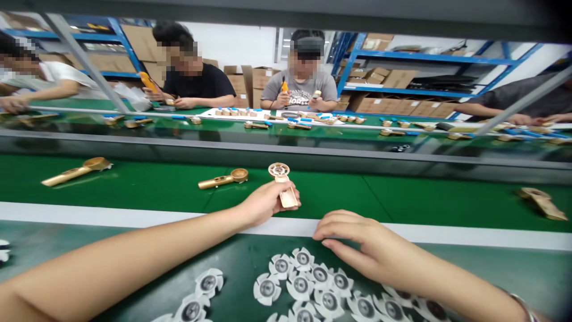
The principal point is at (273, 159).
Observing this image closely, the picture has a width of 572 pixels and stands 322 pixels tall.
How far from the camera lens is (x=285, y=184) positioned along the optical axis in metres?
0.257

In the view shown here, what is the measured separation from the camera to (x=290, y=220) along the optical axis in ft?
0.886

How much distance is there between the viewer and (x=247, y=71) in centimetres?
178.6

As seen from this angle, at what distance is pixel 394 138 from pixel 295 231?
855 mm

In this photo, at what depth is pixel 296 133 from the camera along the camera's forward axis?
1.081m

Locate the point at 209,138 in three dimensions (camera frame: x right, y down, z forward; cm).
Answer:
(-60.3, -26.7, 130.3)

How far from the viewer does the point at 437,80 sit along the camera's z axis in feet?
5.980

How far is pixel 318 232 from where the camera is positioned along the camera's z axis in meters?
0.203

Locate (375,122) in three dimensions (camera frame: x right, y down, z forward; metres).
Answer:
(0.631, -0.307, 0.856)

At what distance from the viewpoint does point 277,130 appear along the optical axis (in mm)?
1118

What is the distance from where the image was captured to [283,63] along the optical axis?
2062mm

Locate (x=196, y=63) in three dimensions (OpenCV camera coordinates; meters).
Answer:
(-0.502, -0.826, 0.892)

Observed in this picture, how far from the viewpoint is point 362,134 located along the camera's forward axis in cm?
79.2
